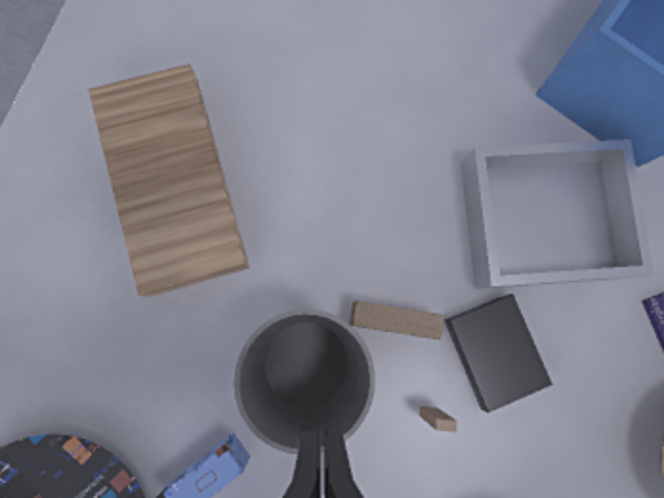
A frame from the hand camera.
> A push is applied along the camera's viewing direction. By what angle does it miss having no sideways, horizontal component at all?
About 8 deg
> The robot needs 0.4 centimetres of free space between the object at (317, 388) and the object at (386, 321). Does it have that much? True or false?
True
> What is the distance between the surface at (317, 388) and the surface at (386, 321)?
About 7.4 centimetres
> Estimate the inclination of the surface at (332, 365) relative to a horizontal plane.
About 0 deg
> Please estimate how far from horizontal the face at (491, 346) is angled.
About 0 deg
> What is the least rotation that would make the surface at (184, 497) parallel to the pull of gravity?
About 90 deg
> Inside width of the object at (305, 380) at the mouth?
About 6.9 centimetres
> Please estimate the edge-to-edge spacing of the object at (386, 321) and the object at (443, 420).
About 4.9 centimetres
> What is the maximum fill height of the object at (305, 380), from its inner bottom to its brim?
About 10.7 centimetres
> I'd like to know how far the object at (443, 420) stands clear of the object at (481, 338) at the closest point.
About 2.9 centimetres
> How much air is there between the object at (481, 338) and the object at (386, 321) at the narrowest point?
About 0.8 centimetres
